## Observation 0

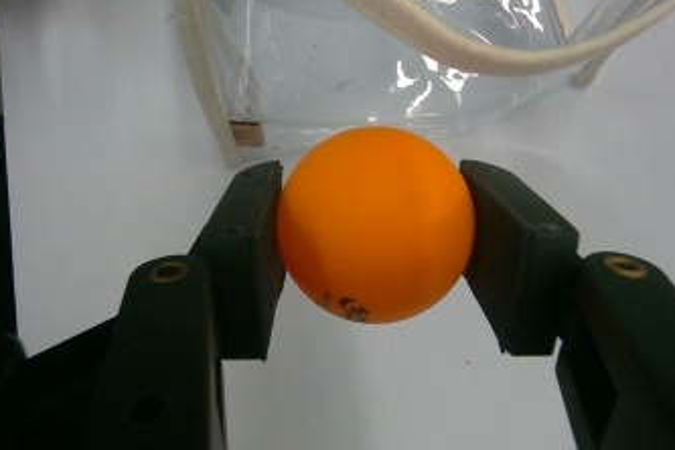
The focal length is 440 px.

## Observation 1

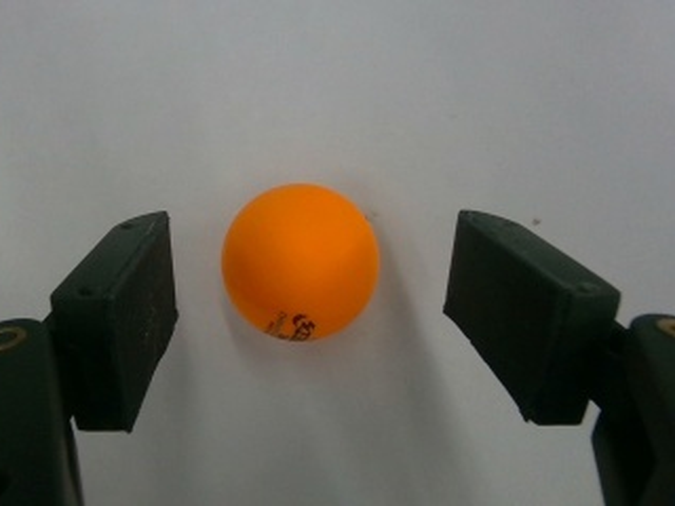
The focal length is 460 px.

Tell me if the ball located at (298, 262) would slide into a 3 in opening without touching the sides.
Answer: Yes
